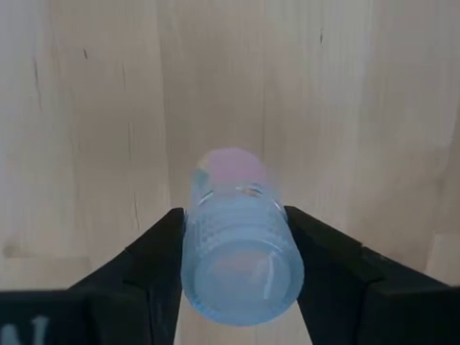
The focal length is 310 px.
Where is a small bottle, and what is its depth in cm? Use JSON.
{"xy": [241, 263], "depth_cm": 7.7}
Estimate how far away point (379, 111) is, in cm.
14.6
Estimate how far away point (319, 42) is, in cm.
13.7
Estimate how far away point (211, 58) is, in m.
0.140
